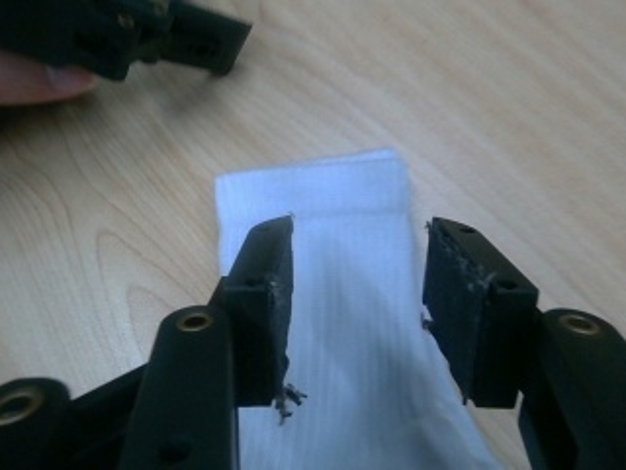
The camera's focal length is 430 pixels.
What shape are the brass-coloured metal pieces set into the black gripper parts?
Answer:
They are round rings with a hole in the middle.
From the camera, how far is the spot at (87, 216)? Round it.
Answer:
7 in
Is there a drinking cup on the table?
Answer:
No, there is no drinking cup in view.
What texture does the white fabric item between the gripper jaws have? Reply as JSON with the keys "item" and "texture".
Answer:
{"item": "white fabric item", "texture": "ribbed with fine lengthwise lines"}
